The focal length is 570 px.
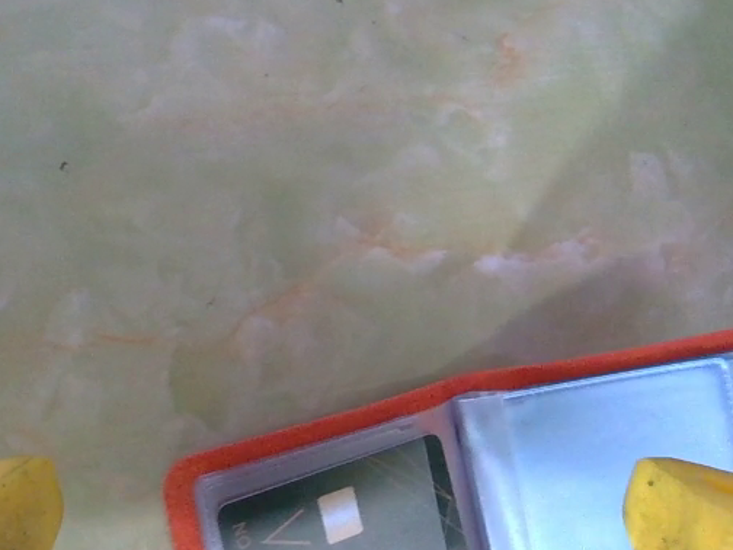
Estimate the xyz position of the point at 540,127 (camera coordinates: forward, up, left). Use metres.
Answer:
(0.164, 0.042, -0.049)

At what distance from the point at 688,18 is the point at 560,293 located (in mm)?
102

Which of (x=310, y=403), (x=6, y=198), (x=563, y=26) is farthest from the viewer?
(x=563, y=26)

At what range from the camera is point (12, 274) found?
0.116m

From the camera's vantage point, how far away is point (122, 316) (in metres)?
0.123

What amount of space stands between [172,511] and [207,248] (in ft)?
0.193

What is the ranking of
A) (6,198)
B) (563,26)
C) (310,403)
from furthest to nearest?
(563,26), (310,403), (6,198)

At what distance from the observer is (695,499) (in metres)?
0.079

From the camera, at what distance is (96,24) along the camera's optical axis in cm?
12.5

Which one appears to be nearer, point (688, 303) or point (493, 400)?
point (493, 400)

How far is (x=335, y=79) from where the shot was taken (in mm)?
143

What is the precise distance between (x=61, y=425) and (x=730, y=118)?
213 mm

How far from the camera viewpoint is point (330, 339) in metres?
0.139

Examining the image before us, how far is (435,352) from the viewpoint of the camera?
0.149 meters

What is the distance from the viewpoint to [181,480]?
0.124 m

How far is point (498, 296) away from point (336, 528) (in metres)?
0.072

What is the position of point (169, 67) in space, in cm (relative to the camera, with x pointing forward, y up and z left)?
(13.0, 4.8, 4.6)

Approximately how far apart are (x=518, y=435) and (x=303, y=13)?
0.388 feet

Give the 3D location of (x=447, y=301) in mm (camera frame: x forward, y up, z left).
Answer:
(151, -7, -21)

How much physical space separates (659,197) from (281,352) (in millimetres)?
124

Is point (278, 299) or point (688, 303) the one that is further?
point (688, 303)

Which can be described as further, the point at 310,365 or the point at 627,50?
the point at 627,50

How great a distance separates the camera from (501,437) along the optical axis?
0.143 metres
